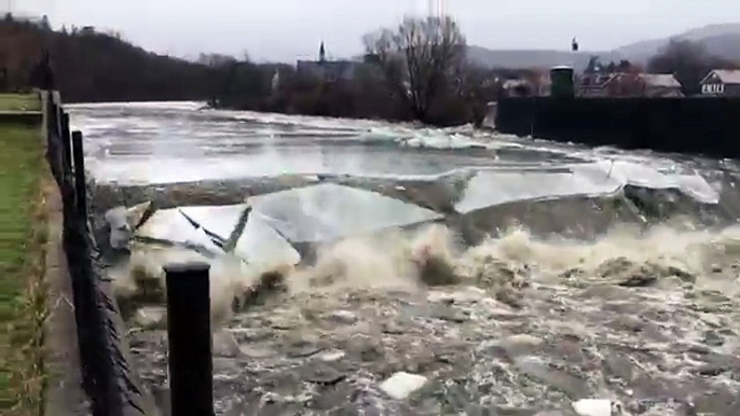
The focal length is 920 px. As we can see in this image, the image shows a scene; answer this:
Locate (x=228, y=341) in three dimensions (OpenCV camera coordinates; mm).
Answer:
(-732, 687, 4738)

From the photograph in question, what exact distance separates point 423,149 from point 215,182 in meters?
6.15

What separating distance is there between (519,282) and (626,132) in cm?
883

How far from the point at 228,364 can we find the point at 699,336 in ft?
8.14

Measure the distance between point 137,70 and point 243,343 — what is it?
43431mm

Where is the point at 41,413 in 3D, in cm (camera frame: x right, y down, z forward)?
(-79, 49, 221)

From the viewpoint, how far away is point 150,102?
155 ft

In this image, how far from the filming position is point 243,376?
4207 mm

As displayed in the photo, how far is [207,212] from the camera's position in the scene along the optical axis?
748 cm

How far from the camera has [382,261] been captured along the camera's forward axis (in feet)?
20.8

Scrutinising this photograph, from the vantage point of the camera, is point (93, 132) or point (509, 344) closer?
point (509, 344)

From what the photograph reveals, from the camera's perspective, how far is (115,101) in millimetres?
44375

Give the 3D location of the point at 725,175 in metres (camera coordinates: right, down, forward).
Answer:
(4.12, -0.38, 10.66)

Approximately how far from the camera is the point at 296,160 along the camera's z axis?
12.7 meters

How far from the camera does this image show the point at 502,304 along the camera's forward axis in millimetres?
5461

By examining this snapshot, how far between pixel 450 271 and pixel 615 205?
2.85 m

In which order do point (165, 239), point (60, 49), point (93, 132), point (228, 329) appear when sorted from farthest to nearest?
point (60, 49), point (93, 132), point (165, 239), point (228, 329)

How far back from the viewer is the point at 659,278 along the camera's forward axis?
20.2ft

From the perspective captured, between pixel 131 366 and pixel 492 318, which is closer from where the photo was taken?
pixel 131 366

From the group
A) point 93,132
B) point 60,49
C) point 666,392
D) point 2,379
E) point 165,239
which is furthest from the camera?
point 60,49

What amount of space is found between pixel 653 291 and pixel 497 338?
62.8 inches

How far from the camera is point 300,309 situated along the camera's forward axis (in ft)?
17.4

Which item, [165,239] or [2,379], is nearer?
[2,379]
